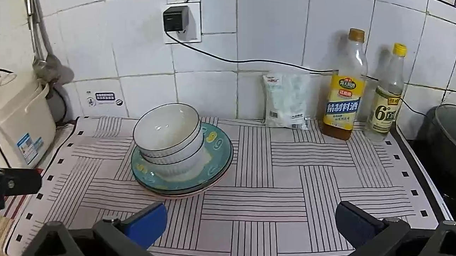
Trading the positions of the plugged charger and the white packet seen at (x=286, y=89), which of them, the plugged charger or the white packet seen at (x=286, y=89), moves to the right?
the plugged charger

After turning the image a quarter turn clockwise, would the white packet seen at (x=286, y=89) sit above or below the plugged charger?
below

